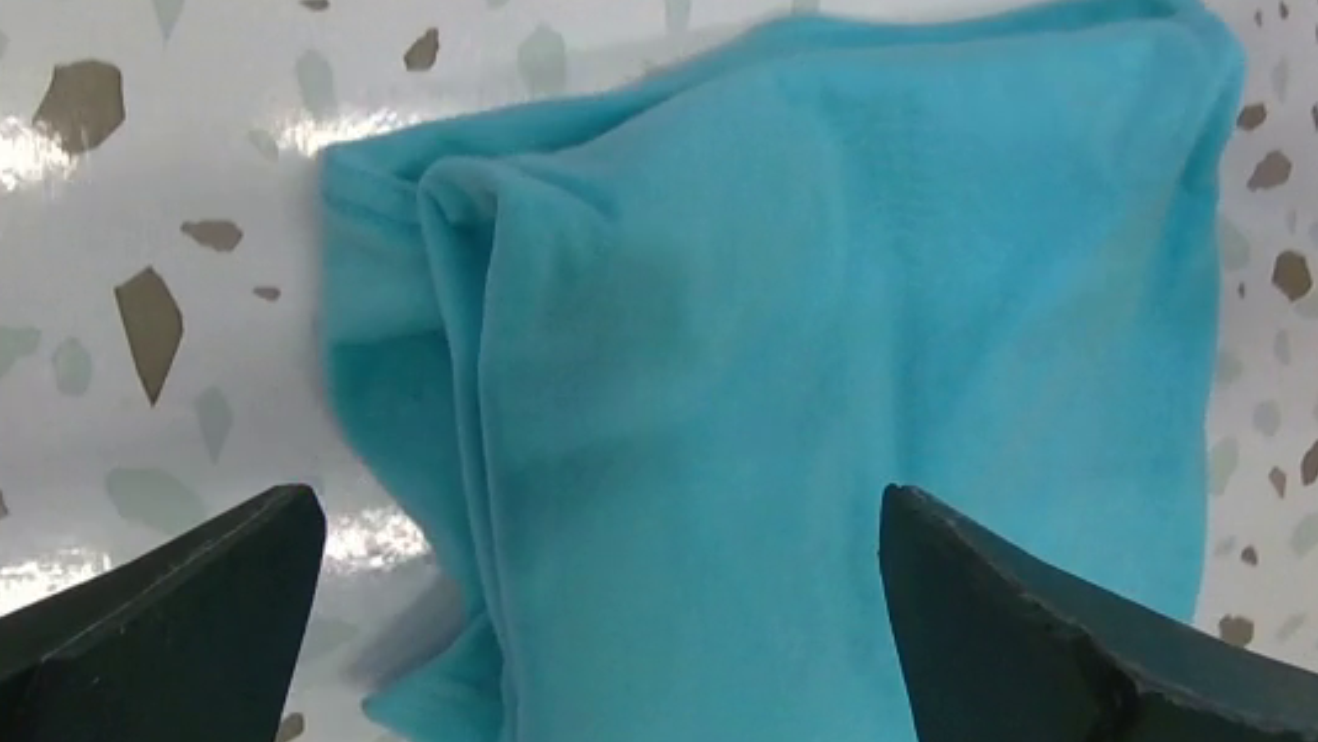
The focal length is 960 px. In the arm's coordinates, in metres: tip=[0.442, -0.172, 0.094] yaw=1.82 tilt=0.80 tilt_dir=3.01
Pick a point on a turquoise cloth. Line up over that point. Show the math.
Turquoise cloth: at (646, 326)
Going straight down, the gripper lands at: (529, 448)
Error right in the image ≈ 0.024 m
Error up in the image ≈ 0.023 m
Image right, in the arm's axes = (cos(yaw), sin(yaw)) = (cos(1.82), sin(1.82)) = (-0.247, 0.969)
Image up, in the arm's axes = (-sin(yaw), cos(yaw)) = (-0.969, -0.247)
Move = error right × image right + error up × image up = 0.024 × (-0.247, 0.969) + 0.023 × (-0.969, -0.247) = (-0.028, 0.018) m
Target = tip + move = (0.442, -0.172) + (-0.028, 0.018) = (0.414, -0.154) m
Length of the move = √((-0.028)² + 0.018²) = 0.033 m
Lined up before moving (within 0.02 m)? 0.033 ≥ 0.02, so no
